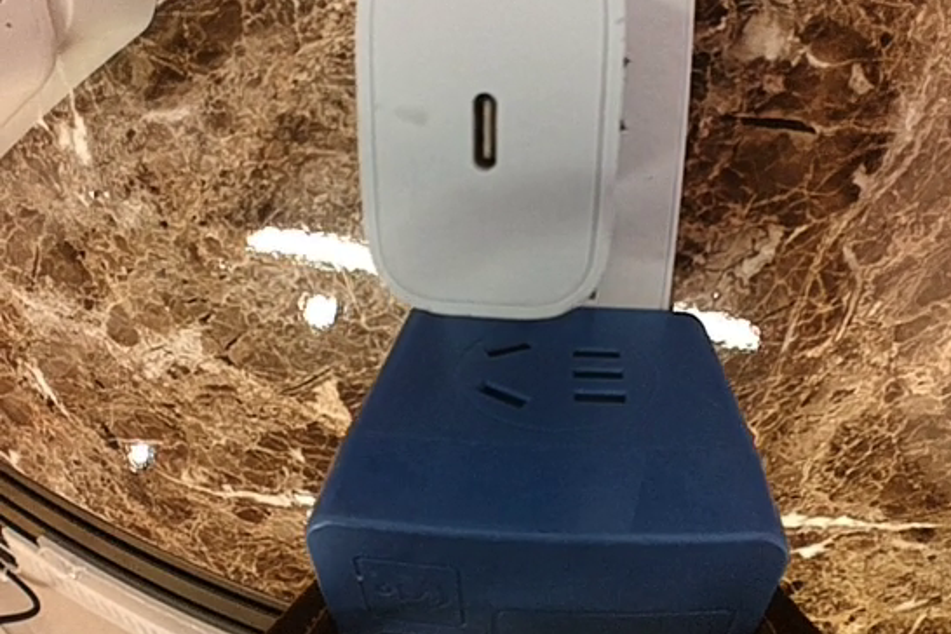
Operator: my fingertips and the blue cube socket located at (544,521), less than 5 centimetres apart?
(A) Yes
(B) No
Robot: (A)
